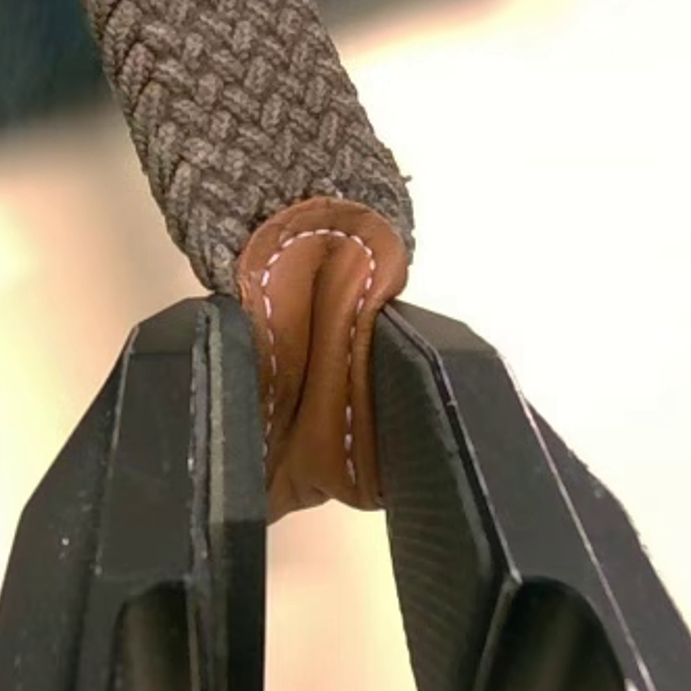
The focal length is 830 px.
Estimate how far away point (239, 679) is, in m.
0.065
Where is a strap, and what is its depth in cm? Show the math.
Pixel: (222, 63)
Edge pixels: (145, 166), (351, 87)
Span in the image = √((351 - 145)² + (166 - 87)²) = 221 px
Actual span ≈ 2.9 cm
Depth = focal length · actual span / span in the image = 830 · 2.9 / 221 = 10.9 cm
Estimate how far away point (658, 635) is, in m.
0.057
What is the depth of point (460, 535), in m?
0.063
